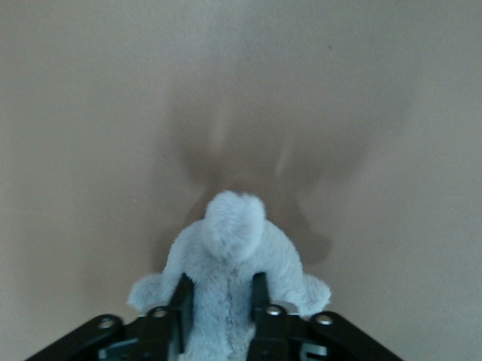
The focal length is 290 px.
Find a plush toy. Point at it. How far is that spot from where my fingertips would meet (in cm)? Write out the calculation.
Where the fingertips would meet: pixel (223, 287), depth ~ 16.4 cm
Plush toy: pixel (233, 244), depth ~ 13.8 cm
Forward = object depth - fingertip depth = 13.8 - 16.4 = -2.6 cm
Right of the fingertips ~ 0.7 cm
Down from the fingertips ~ -3.0 cm
Total distance = sqrt(forward**2 + right**2 + down**2) = sqrt((-2.6)**2 + 0.7**2 + (-3.0)**2) = 4.0 cm
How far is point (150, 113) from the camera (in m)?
0.18
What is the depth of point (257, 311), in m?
0.12
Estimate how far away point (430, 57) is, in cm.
16.1
